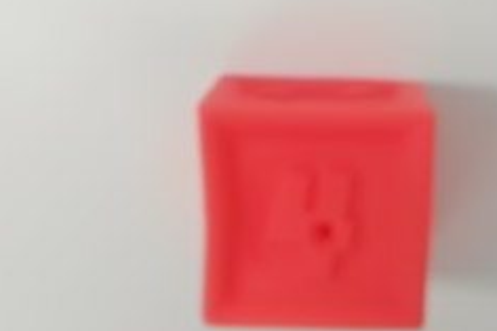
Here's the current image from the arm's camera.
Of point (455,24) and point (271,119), point (271,119) is higher.
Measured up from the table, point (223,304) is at 50 millimetres.
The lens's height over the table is 289 millimetres.
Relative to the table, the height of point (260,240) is 47 millimetres.
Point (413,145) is 44 millimetres above the table.
